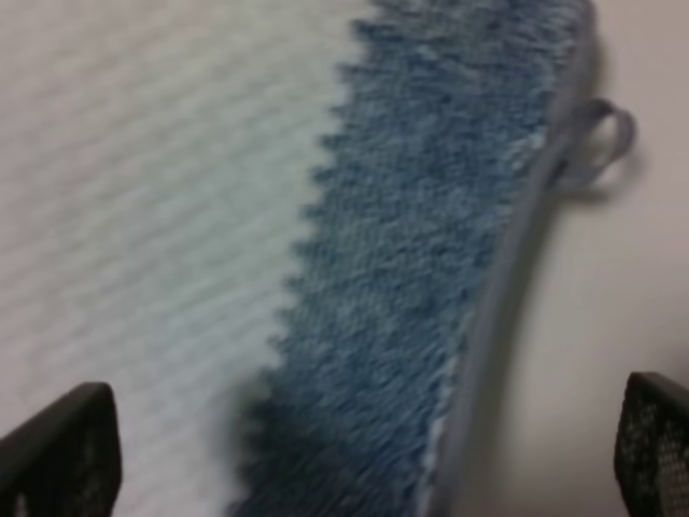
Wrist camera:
From the camera, how far is point (x=398, y=16)? A rough figure will do. Don't use digits.
Answer: One hundred forty-eight millimetres
Checking: how far is point (x=350, y=292) from my camera right now? A rough figure will do. Don't use digits.
Answer: One hundred fifty-eight millimetres
Which is further into the scene, point (x=595, y=385) or point (x=16, y=349)?
Answer: Point (x=595, y=385)
Find the depth of point (x=333, y=98). A rough figure will do. Don't use digits.
Answer: One hundred fifty-one millimetres
